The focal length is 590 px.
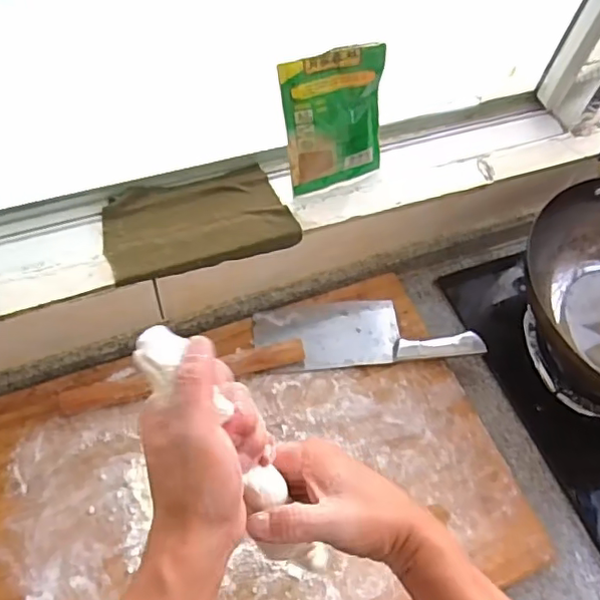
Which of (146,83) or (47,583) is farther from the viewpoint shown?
(146,83)

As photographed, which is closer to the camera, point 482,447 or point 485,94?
point 482,447

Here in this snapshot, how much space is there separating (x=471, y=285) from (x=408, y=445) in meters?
0.60

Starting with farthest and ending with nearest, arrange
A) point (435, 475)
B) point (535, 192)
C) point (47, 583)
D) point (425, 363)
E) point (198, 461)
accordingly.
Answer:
point (535, 192) > point (425, 363) > point (435, 475) > point (47, 583) > point (198, 461)

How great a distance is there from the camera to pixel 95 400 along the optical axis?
67.0 cm

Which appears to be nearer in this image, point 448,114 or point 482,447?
point 482,447

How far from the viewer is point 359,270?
0.78 metres

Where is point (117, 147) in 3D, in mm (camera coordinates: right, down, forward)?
(-223, -186, 717)

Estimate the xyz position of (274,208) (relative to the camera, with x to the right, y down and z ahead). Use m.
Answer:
(-0.030, -0.106, 0.678)

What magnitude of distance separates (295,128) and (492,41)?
0.988 ft

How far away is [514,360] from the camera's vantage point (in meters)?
0.78

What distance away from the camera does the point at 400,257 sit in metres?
0.81

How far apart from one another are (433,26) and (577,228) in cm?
32.1

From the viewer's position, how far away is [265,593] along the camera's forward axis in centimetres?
58.8

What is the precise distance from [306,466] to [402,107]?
53.7 cm

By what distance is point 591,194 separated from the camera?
2.472ft

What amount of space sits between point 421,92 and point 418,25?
0.08m

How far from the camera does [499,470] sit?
0.67m

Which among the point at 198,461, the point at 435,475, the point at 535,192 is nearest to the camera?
the point at 198,461

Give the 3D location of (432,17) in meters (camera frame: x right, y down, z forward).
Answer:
(0.166, -0.352, 0.730)

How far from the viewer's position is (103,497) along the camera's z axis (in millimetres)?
625

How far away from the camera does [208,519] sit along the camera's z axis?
33.4 centimetres

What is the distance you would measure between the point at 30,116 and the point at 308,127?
31.2cm
